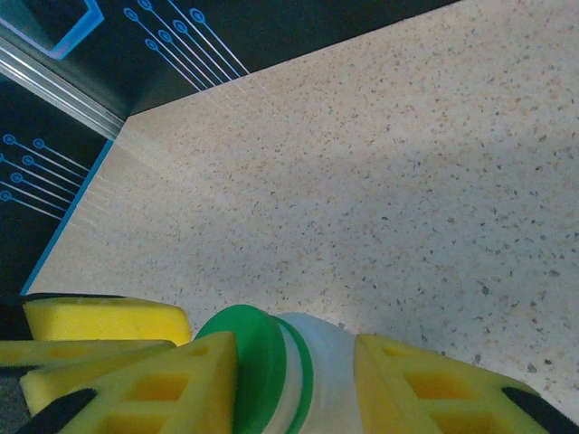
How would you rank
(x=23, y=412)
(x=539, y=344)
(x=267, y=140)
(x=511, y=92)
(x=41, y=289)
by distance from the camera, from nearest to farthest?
(x=23, y=412) → (x=539, y=344) → (x=511, y=92) → (x=267, y=140) → (x=41, y=289)

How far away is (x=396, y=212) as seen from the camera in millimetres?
216

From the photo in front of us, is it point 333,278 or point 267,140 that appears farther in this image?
point 267,140

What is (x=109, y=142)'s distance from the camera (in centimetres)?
73.6

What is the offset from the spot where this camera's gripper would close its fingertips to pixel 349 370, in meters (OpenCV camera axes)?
(0.017, 0.011, 0.015)

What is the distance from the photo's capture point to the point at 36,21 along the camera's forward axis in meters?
0.51

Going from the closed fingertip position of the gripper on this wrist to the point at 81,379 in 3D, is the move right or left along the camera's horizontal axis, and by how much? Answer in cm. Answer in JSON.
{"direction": "left", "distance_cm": 4.9}

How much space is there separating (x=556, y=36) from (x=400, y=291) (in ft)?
0.57

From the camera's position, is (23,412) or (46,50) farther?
(46,50)

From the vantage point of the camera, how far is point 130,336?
144 millimetres

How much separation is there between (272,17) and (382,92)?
15.3cm

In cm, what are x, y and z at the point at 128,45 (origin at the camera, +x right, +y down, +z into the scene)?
(-22.0, -23.8, 47.7)

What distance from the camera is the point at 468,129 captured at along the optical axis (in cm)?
21.1

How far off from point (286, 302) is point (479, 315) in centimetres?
11.7

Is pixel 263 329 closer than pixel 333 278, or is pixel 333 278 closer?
pixel 263 329

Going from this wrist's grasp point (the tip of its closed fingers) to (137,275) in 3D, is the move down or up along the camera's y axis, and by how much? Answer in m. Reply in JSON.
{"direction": "down", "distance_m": 0.024}

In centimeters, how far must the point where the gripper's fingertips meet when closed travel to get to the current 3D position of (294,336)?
1.0

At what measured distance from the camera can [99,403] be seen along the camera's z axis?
0.195 ft

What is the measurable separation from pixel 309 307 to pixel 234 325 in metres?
0.12

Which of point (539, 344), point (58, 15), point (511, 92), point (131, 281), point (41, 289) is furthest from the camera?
point (41, 289)

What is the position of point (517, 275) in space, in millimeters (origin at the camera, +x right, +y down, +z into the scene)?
(104, 25, 161)

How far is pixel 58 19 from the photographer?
1.579 ft

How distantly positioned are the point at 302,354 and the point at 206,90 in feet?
1.55

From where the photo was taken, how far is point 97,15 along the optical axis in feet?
1.46

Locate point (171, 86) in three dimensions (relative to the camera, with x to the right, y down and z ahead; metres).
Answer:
(-0.180, -0.203, 0.531)

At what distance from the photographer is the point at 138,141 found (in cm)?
58.0

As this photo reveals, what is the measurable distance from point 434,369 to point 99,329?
0.422 feet
